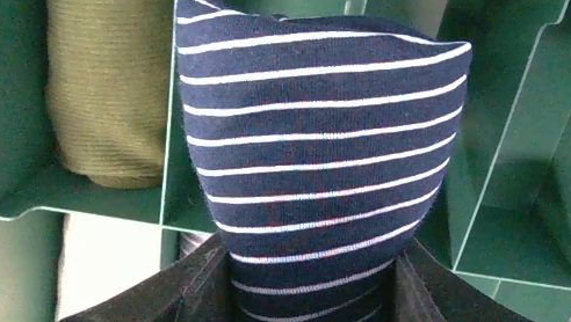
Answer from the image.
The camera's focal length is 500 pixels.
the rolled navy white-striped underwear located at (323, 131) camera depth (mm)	95
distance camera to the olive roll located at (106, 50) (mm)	183
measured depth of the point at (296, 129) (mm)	95
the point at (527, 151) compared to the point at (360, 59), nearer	point at (360, 59)
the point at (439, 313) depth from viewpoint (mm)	74
